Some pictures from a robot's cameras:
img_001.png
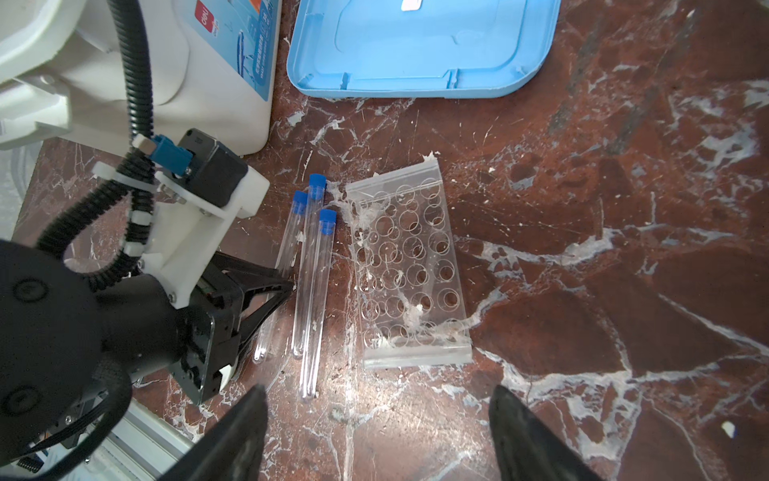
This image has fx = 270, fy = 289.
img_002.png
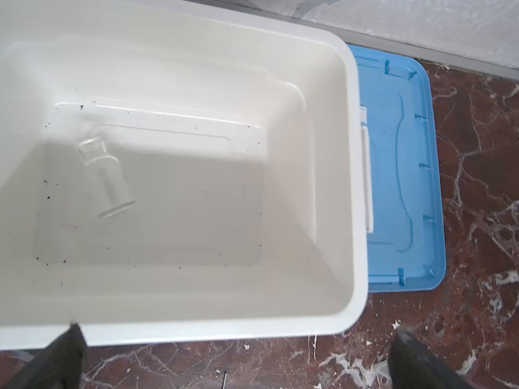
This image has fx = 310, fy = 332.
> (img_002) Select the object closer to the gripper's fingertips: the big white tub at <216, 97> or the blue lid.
the big white tub
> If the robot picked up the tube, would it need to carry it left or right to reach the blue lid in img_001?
right
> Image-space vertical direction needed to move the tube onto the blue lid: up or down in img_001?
up
